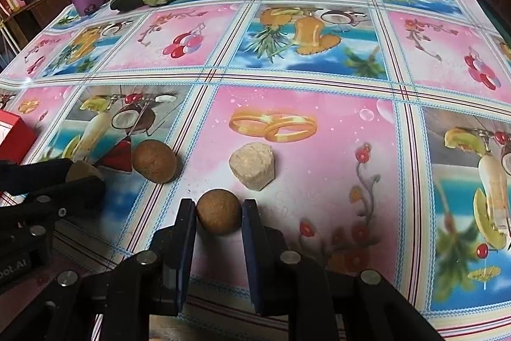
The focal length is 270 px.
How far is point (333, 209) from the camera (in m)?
0.115
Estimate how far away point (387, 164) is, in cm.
12.0
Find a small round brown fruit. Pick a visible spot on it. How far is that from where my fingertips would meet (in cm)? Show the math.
Where the fingertips would meet: at (220, 210), depth ≈ 12.9 cm
Small round brown fruit: at (218, 213), depth ≈ 11.0 cm
Ahead = object depth - fingertip depth = 11.0 - 12.9 = -1.9 cm
Right of the fingertips ≈ -0.1 cm
Down from the fingertips ≈ -0.4 cm
Distance = √(ahead² + right² + down²) = √((-1.9)² + (-0.1)² + (-0.4)²) = 1.9 cm
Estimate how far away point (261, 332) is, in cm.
8.8
